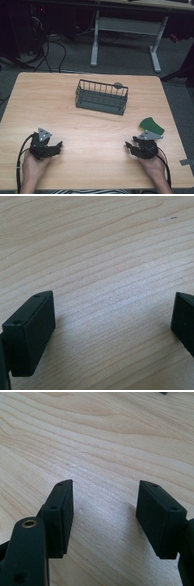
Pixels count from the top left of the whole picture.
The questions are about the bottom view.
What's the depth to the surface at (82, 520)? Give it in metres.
0.107 metres.

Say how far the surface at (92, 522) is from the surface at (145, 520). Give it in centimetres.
3.3 centimetres.

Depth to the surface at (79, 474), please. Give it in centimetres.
12.3 centimetres.

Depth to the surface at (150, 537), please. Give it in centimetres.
8.1 centimetres.

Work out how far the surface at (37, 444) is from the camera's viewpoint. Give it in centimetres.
13.7 centimetres.

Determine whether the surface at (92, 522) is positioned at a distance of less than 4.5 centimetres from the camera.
No.

